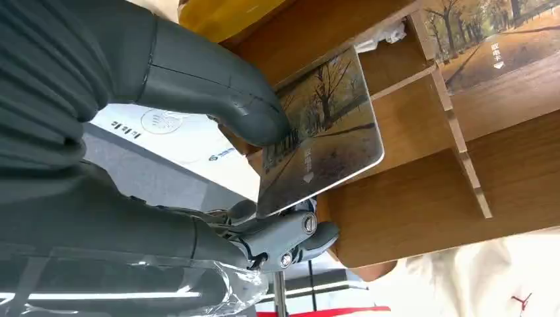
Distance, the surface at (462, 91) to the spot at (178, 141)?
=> 21.5 centimeters
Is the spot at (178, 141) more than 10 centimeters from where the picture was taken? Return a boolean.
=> true
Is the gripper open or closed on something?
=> The gripper is closed on the edge of a thin panel with a tree picture.
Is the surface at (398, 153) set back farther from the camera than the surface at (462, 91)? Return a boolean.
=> true
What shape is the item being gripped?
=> It is a flat, thin rectangle with rounded corners.
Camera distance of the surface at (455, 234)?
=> 16.8 centimeters
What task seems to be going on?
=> Handling a picture panel by a wooden compartment unit
